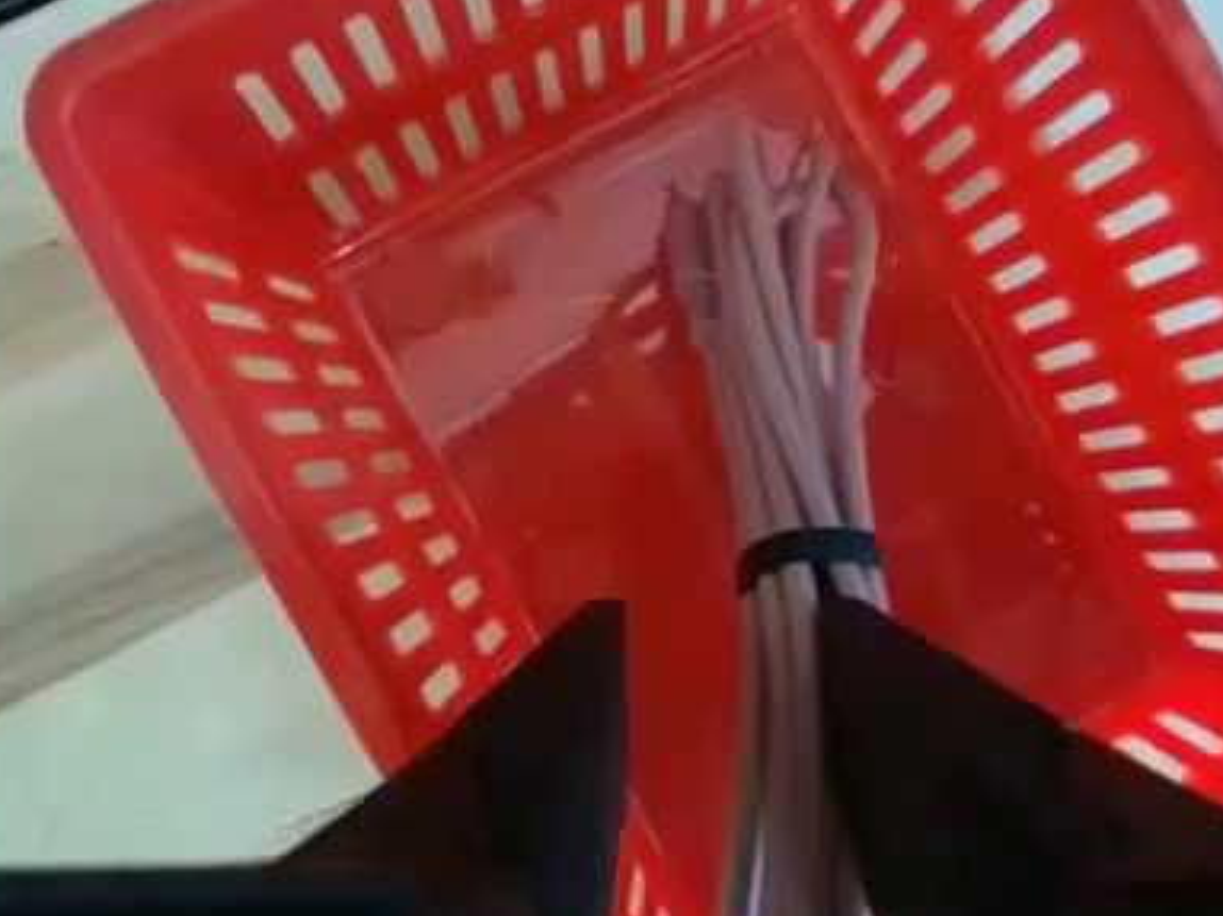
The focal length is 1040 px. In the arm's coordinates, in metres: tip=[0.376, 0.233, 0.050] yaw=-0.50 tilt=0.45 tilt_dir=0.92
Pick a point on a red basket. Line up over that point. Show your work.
Red basket: pixel (397, 173)
Where the gripper would land: (737, 641)
Offset right in the picture ≈ -0.042 m
Offset up in the picture ≈ 0.062 m
Picture right, in the arm's axes = (cos(yaw), sin(yaw)) = (cos(-0.50), sin(-0.50)) = (0.878, -0.479)
Picture up, in the arm's axes = (-sin(yaw), cos(yaw)) = (0.479, 0.878)
Move = offset right × picture right + offset up × picture up = -0.042 × (0.878, -0.479) + 0.062 × (0.479, 0.878) = (-0.007, 0.075) m
New position = tip + move = (0.376, 0.233) + (-0.007, 0.075) = (0.369, 0.308) m
Distance to move = √((-0.007)² + 0.075²) = 0.075 m
Lined up before moving (within 0.02 m)? 0.075 ≥ 0.02, so no
